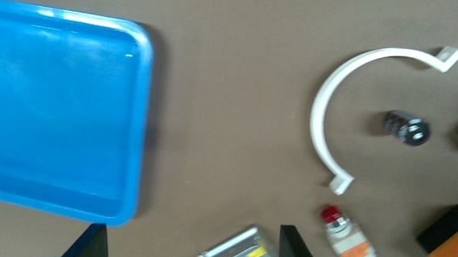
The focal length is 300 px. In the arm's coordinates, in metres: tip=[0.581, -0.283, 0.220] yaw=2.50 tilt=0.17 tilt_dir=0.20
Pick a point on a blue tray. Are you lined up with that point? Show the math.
Blue tray: at (55, 78)
Spot straight below the gripper: (224, 139)
Error right in the picture: about -0.219 m
Error up in the picture: about 0.079 m
Picture right, in the arm's axes = (cos(yaw), sin(yaw)) = (cos(2.50), sin(2.50)) = (-0.801, 0.598)
Picture up, in the arm's axes = (-sin(yaw), cos(yaw)) = (-0.598, -0.801)
Move = error right * picture right + error up * picture up = -0.219 * (-0.801, 0.598) + 0.079 * (-0.598, -0.801) = (0.128, -0.194) m
New position = tip + move = (0.581, -0.283) + (0.128, -0.194) = (0.709, -0.477) m
Distance to move = sqrt(0.128^2 + (-0.194)^2) = 0.232 m
Lined up (within 0.02 m)? 0.232 >= 0.02, so no
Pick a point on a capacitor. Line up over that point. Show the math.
Capacitor: at (407, 126)
Spot straight below the gripper: (224, 139)
Error right in the picture: about 0.193 m
Error up in the picture: about 0.028 m
Picture right, in the arm's axes = (cos(yaw), sin(yaw)) = (cos(2.50), sin(2.50)) = (-0.801, 0.598)
Picture up, in the arm's axes = (-sin(yaw), cos(yaw)) = (-0.598, -0.801)
Move = error right * picture right + error up * picture up = 0.193 * (-0.801, 0.598) + 0.028 * (-0.598, -0.801) = (-0.171, 0.093) m
New position = tip + move = (0.581, -0.283) + (-0.171, 0.093) = (0.410, -0.190) m
Distance to move = sqrt((-0.171)^2 + 0.093^2) = 0.195 m
Already lined up (within 0.02 m)? 0.195 >= 0.02, so no
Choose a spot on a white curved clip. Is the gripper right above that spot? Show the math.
White curved clip: at (446, 58)
Spot straight below the gripper: (224, 139)
Error right in the picture: about 0.234 m
Error up in the picture: about 0.096 m
Picture right, in the arm's axes = (cos(yaw), sin(yaw)) = (cos(2.50), sin(2.50)) = (-0.801, 0.598)
Picture up, in the arm's axes = (-sin(yaw), cos(yaw)) = (-0.598, -0.801)
Move = error right * picture right + error up * picture up = 0.234 * (-0.801, 0.598) + 0.096 * (-0.598, -0.801) = (-0.245, 0.063) m
New position = tip + move = (0.581, -0.283) + (-0.245, 0.063) = (0.336, -0.220) m
Distance to move = sqrt((-0.245)^2 + 0.063^2) = 0.253 m
Lined up (within 0.02 m)? 0.253 >= 0.02, so no
